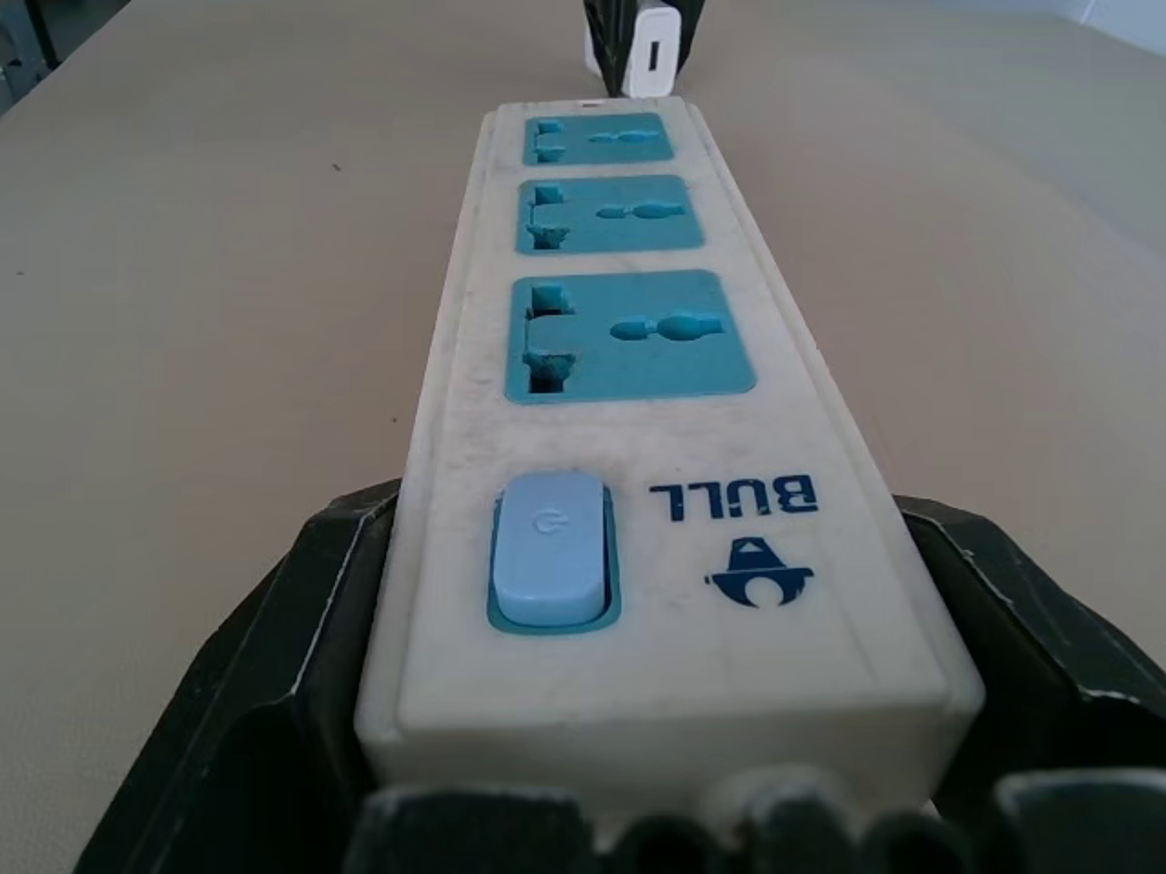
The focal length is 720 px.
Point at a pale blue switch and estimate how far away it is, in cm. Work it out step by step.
Pixel: (549, 538)
Opposite edges: (494, 549), (603, 549)
Size in pixels = 603 - 494 = 109 px
Real size ≈ 1.1 cm
Depth = focal length · real size / size in pixels = 720 · 1.1 / 109 = 7.3 cm
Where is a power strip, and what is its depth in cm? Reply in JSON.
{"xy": [658, 596], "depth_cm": 7.0}
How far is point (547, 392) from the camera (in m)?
0.097
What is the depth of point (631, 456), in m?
0.084
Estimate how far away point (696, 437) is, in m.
0.086
